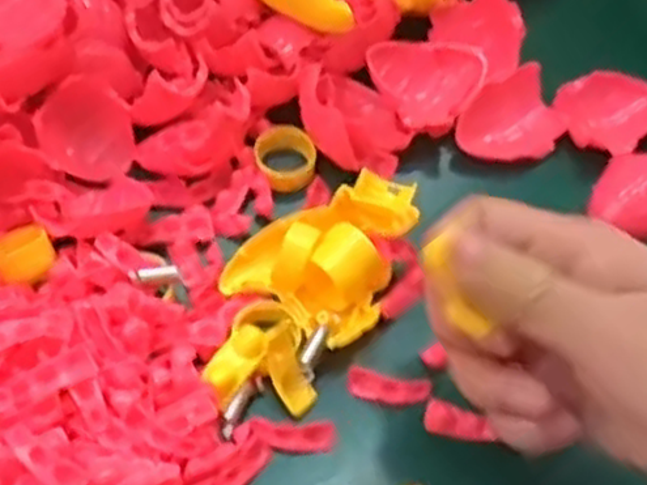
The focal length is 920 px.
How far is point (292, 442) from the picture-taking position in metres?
0.321

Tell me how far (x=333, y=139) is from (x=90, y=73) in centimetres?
10.0

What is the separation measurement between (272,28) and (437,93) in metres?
0.077

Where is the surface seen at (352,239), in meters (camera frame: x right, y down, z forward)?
(0.010, -0.001, 0.337)

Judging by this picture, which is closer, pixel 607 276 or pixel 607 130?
pixel 607 276

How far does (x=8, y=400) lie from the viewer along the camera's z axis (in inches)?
11.46

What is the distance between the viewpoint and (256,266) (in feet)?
1.143

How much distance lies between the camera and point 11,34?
34.4cm

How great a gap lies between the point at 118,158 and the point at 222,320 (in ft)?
0.284

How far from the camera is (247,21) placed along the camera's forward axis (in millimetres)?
395

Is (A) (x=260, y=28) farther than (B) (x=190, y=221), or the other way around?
(A) (x=260, y=28)

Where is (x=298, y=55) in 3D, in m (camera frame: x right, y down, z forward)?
(-0.011, -0.079, 0.390)

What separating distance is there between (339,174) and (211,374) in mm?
105

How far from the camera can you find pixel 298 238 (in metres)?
0.337

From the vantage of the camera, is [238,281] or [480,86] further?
[480,86]

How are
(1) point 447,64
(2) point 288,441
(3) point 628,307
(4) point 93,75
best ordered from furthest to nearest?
(1) point 447,64 > (4) point 93,75 > (2) point 288,441 > (3) point 628,307

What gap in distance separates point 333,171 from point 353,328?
78 millimetres

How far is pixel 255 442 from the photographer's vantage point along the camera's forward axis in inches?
12.53

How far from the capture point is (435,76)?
404 mm

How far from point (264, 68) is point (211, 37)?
1.08 inches

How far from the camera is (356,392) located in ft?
1.091

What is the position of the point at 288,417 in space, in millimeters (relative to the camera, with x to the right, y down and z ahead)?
(-13, 62, 327)

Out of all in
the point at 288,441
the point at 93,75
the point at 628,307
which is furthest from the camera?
the point at 93,75
